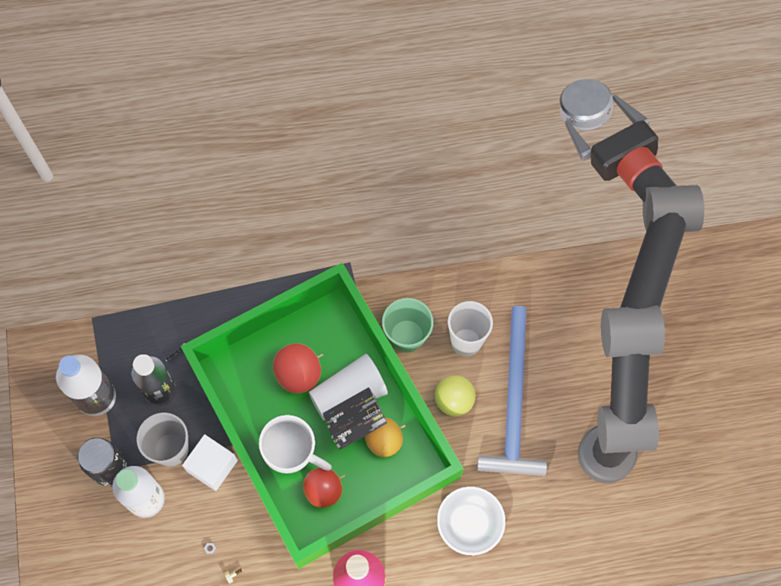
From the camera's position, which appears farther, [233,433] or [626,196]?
[626,196]

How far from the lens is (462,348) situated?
2004mm

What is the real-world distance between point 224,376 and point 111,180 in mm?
1063

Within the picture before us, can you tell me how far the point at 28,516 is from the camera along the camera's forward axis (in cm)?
196.8

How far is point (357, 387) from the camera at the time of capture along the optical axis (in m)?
1.970

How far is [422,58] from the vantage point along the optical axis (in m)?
3.062

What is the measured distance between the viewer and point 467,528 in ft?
6.434

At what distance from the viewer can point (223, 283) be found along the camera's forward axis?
2.854 meters

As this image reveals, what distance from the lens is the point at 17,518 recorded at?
6.454 feet

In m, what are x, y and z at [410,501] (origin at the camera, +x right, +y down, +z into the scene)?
(0.032, 0.331, 1.935)

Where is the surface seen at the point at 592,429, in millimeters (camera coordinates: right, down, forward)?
(329, 222, 1988)

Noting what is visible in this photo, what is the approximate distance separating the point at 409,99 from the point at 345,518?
1356 millimetres

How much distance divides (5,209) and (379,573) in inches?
63.05

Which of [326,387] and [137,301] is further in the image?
[137,301]

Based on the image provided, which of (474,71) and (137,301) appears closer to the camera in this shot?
(137,301)

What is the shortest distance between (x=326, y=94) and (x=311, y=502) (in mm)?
1368

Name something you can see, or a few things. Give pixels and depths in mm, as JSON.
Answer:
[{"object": "hammer", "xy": [514, 410], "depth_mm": 2006}, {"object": "jar", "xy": [101, 460], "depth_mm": 1904}]

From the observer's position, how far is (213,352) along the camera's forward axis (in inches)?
80.94
